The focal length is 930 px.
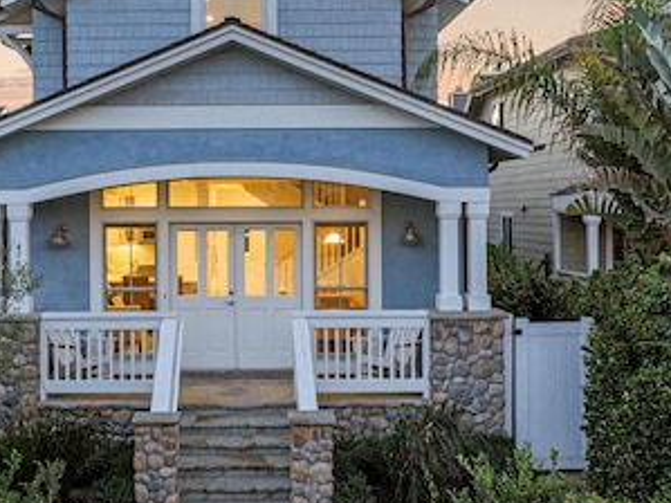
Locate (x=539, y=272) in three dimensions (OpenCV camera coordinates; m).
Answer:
(3.64, 0.37, 17.24)

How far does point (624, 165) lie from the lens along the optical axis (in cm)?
1081

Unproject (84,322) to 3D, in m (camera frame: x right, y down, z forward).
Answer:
(-3.14, 0.88, 11.39)

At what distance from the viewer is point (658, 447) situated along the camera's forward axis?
29.0 feet

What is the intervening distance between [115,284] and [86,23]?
4.05m

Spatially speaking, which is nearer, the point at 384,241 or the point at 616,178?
the point at 616,178

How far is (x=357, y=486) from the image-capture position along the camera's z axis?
32.8 feet

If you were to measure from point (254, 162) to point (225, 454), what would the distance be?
3783mm

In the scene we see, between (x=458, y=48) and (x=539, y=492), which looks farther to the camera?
(x=458, y=48)

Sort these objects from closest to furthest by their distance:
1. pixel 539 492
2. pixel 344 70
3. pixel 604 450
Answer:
pixel 539 492
pixel 604 450
pixel 344 70

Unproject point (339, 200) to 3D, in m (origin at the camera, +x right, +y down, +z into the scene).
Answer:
(0.05, -0.75, 13.67)

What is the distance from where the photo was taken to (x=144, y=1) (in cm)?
1392

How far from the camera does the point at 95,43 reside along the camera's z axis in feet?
45.6

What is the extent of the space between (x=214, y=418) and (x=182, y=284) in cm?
323

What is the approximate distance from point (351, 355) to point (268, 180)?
9.66 ft

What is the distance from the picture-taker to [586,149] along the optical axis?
37.1 feet

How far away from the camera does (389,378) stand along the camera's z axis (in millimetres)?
11752

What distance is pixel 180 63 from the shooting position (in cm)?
1178

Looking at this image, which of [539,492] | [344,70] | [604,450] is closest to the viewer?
[539,492]

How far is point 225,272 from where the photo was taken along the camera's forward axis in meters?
13.6

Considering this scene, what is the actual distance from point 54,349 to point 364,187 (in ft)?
15.3

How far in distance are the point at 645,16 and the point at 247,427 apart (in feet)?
21.5

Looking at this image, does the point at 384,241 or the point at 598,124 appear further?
the point at 384,241
